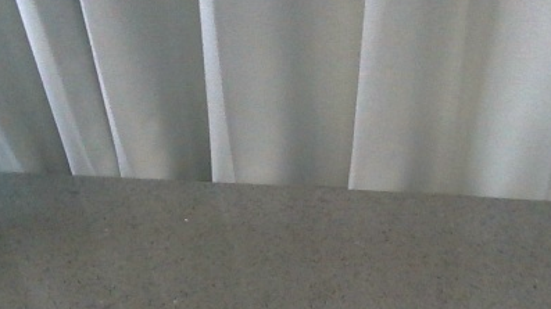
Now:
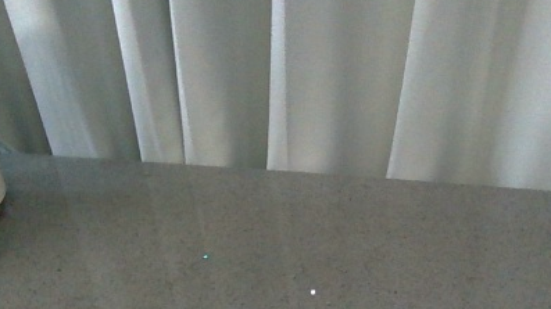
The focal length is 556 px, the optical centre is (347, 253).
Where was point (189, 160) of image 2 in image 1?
[124, 171]
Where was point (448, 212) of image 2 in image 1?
[416, 231]
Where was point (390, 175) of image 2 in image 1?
[352, 186]
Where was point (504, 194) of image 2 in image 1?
[483, 206]
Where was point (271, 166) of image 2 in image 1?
[216, 178]
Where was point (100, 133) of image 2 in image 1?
[23, 144]
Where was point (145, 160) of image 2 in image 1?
[74, 172]
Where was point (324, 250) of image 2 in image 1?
[264, 283]
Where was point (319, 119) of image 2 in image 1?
[267, 124]
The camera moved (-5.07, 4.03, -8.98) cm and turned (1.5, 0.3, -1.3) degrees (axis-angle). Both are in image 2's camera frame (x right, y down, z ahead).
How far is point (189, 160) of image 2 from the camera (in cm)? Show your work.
Match in image 1: (124, 171)
Lens distortion: small
Corrected for the turn = (124, 171) rotated by (-1.5, -0.3, 1.3) degrees = (123, 181)
Disparity in x = 123 - 189 = -66 px
Pixels from centre = 123 - 347 = -224 px
Depth = (focal length * move right - pixels from centre * move ahead) / disparity = (556 * (-5.07) - (-224) * (-8.98)) / (-66) = (-2818.92 - 2011.52) / (-66) = -4830.44 / (-66) = 73.2 cm
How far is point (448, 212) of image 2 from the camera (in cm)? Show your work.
Match in image 1: (416, 231)
Lens distortion: small
Corrected for the turn = (416, 231) rotated by (-1.5, -0.3, 1.3) degrees = (413, 247)
Disparity in x = 413 - 448 = -35 px
Pixels from centre = 413 - 347 = 66 px
Depth = (focal length * move right - pixels from centre * move ahead) / disparity = (556 * (-5.07) - 66 * (-8.98)) / (-35) = (-2818.92 - (-592.68)) / (-35) = -2226.24 / (-35) = 63.6 cm
